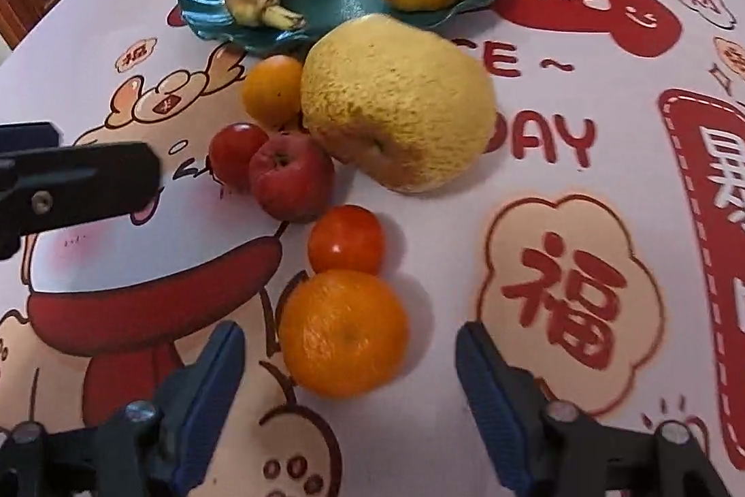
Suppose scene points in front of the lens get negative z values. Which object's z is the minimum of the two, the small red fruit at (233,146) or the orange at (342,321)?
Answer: the small red fruit
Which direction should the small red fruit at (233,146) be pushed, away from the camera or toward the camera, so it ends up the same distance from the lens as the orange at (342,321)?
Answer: toward the camera
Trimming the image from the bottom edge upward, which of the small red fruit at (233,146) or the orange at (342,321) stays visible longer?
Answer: the small red fruit
